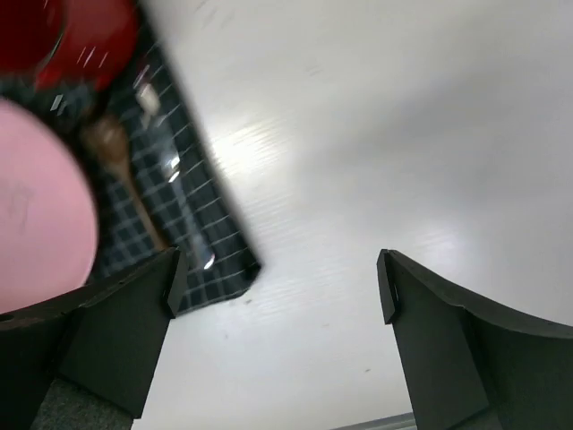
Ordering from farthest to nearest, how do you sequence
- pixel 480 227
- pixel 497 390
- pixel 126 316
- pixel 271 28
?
pixel 480 227, pixel 271 28, pixel 126 316, pixel 497 390

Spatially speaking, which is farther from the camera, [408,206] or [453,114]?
[408,206]

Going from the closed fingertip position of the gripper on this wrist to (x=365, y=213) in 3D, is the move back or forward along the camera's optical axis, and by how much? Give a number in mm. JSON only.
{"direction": "forward", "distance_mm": 150}

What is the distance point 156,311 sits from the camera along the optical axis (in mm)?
125

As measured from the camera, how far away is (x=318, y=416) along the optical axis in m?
0.364

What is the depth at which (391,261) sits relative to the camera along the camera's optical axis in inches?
5.49

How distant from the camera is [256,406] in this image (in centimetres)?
36.7

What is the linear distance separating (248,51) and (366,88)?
96 mm

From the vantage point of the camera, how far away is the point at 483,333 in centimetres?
7.1

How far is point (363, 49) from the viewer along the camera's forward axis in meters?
0.265

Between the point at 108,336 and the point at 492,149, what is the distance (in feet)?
0.940

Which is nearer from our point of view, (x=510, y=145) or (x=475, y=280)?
(x=510, y=145)

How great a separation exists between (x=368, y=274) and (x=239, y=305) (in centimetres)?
12.5

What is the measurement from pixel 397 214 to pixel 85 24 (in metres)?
0.261

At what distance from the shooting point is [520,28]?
25.0cm

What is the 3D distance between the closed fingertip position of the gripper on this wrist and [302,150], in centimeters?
15.7

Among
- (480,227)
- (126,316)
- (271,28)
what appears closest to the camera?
(126,316)

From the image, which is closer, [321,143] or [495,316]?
[495,316]

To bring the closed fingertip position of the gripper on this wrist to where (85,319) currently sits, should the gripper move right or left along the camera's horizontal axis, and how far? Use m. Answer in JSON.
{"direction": "left", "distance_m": 0.044}

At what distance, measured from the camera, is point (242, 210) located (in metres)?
0.309

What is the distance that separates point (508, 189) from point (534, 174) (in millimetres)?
21

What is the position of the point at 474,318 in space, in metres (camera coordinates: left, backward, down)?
(-0.040, -0.077, 0.024)

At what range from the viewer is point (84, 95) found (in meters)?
0.289

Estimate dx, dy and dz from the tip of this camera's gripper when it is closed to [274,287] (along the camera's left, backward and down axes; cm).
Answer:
(1.3, -17.8, 5.0)

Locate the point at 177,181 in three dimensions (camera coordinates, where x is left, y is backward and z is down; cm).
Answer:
(10.0, -29.9, -2.6)

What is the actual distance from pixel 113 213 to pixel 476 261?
0.321 meters

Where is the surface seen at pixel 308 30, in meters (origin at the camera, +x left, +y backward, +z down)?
(-0.011, -0.264, -0.138)
